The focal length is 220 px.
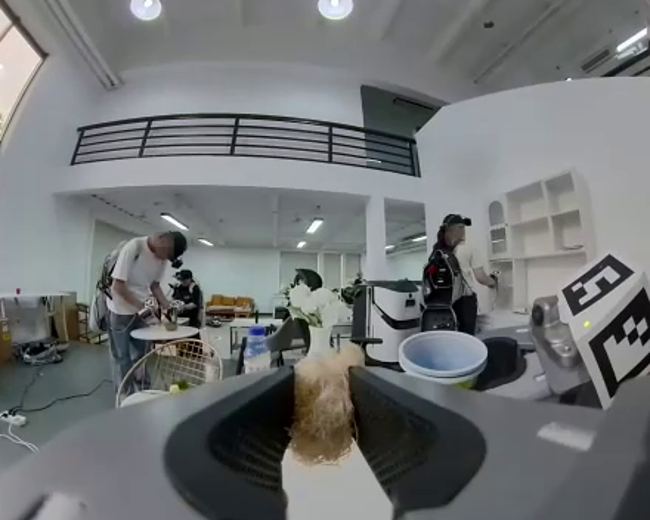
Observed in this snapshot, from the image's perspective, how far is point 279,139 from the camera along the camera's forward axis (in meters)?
3.206

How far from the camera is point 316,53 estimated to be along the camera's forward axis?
3198 mm

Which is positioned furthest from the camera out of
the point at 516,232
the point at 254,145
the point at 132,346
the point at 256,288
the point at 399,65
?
the point at 256,288

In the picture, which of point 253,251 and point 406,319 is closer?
point 406,319

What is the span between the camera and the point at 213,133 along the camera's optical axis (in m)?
2.980

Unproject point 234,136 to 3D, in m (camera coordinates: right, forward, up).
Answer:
(-1.398, 3.048, 1.924)

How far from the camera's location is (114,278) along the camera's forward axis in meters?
1.216

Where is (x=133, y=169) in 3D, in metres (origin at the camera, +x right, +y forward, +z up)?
(-2.808, 2.521, 1.352)

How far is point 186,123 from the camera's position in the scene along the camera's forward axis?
9.465ft

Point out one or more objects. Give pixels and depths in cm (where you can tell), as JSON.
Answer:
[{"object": "cup", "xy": [440, 356]}, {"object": "bristles", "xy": [324, 404], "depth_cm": 9.7}]

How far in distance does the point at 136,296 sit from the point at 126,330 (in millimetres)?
267

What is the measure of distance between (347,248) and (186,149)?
4.527 meters

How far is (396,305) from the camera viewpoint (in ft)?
7.007

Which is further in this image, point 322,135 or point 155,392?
point 322,135

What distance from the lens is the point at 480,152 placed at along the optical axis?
2194 millimetres

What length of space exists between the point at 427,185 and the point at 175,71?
5.039 meters

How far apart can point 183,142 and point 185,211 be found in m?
1.668

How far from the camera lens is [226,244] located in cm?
624.6
